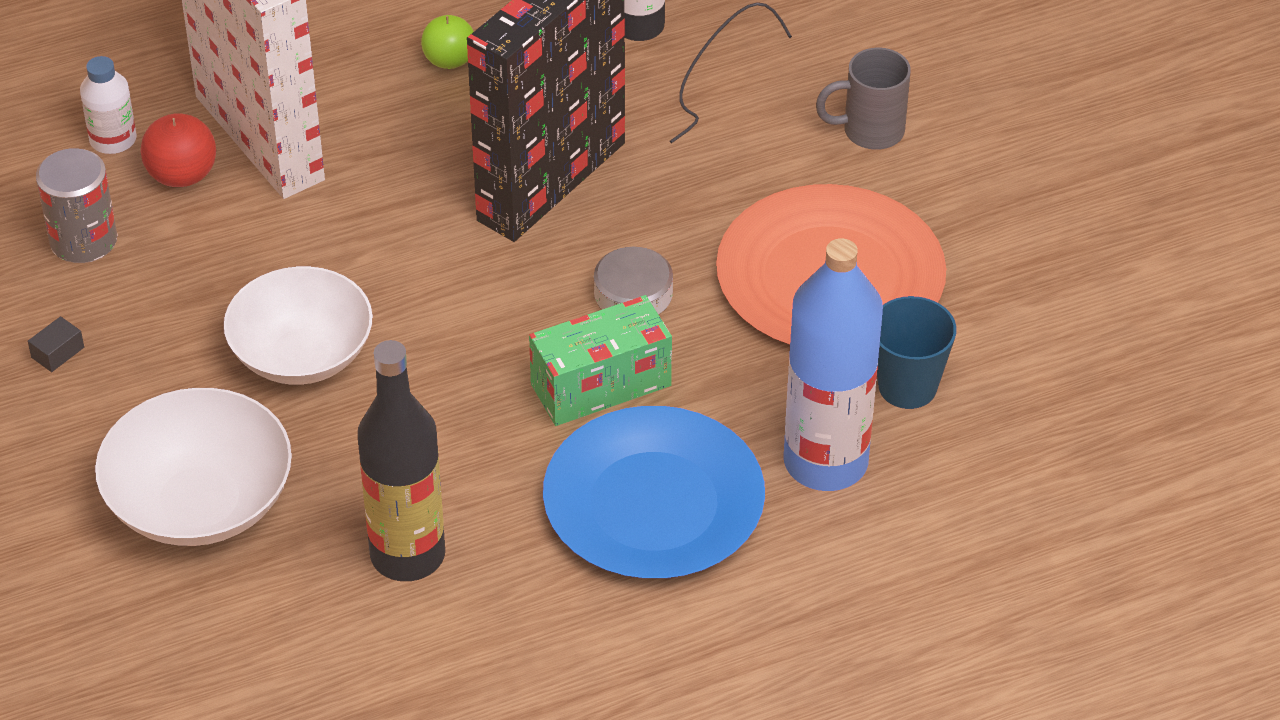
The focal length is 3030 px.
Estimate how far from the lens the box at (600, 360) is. 3.10m
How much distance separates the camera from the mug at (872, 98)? 3.36m
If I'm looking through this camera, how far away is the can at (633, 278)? 3.24m
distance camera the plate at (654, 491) 3.09m
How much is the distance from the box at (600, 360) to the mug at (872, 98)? 0.49m
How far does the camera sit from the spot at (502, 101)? 3.17m
